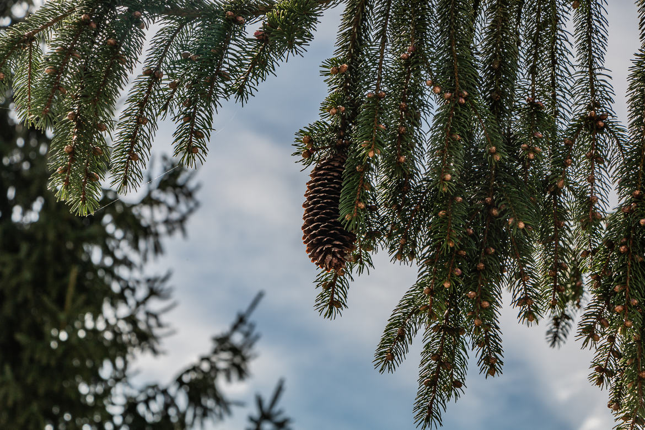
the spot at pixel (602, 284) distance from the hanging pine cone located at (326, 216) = 32.1 centimeters.
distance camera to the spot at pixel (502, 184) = 73.1 centimeters.
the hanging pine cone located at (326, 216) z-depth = 71.9 centimeters.
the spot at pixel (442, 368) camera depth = 73.5 centimeters.
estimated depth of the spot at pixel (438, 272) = 70.4 centimeters.
